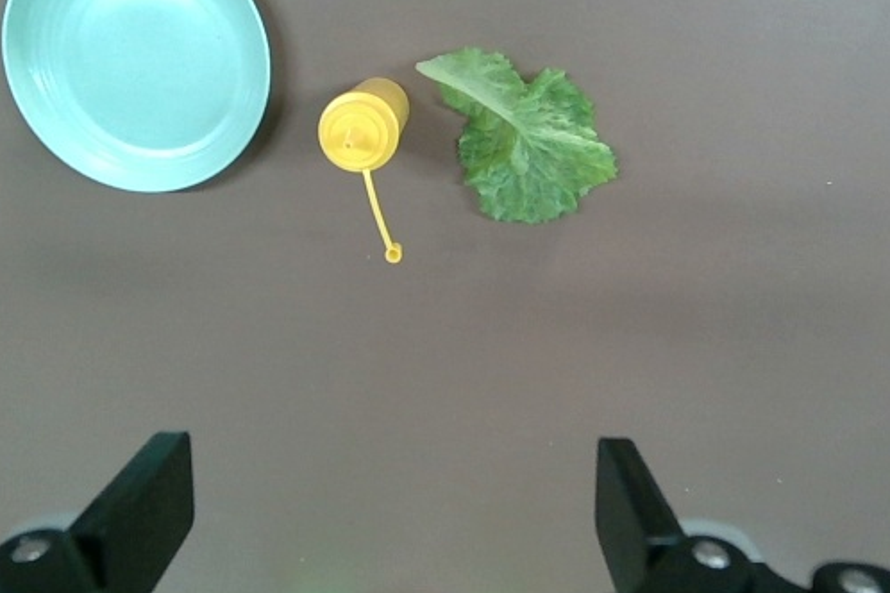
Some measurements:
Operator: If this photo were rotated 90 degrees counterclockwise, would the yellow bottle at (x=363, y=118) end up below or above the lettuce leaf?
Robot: Below
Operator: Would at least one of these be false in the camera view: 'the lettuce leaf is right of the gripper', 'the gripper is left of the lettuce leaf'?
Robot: No
